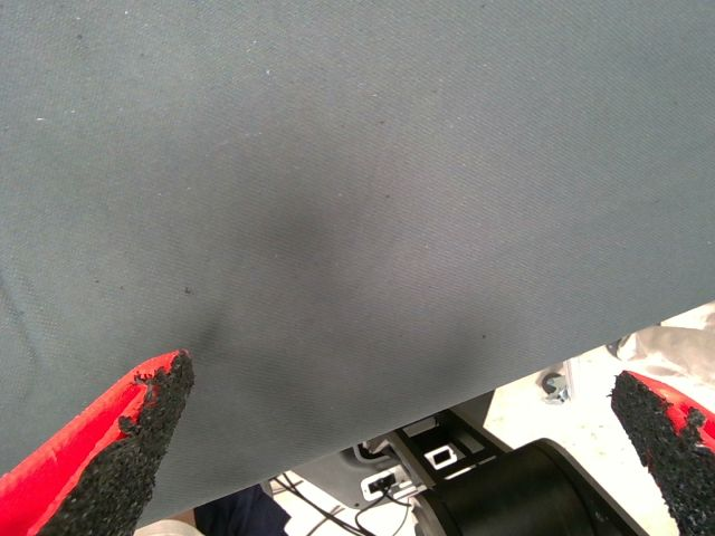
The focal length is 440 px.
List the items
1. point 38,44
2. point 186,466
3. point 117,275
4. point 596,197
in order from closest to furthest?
point 38,44 → point 117,275 → point 186,466 → point 596,197

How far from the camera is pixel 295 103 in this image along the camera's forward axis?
12.9 centimetres

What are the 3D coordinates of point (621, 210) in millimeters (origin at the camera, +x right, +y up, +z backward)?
(106, 26, -178)

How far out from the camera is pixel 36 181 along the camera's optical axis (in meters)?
0.115

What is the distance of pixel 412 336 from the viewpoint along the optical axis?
6.47 inches

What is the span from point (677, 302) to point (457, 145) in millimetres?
140

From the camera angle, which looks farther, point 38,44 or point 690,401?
point 38,44

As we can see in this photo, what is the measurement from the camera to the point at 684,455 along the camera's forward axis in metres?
0.076

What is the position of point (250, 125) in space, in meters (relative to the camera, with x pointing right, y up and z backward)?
(-0.033, 0.043, -0.127)

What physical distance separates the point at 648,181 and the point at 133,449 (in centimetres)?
20.1

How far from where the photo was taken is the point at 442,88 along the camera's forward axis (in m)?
0.141

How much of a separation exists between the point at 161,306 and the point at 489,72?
5.14 inches

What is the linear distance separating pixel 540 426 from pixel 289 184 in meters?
1.380

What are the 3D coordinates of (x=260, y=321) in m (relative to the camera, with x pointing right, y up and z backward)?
(-0.035, -0.016, -0.144)

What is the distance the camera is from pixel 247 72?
12.3 centimetres

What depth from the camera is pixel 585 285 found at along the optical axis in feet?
0.602

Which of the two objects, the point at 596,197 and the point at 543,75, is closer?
the point at 543,75

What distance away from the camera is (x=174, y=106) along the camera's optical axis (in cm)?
12.0

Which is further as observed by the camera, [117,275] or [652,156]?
[652,156]

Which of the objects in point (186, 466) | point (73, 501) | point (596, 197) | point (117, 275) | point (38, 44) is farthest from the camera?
point (596, 197)

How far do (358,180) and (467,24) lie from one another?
6.1 centimetres

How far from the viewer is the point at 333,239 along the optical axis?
0.474 ft
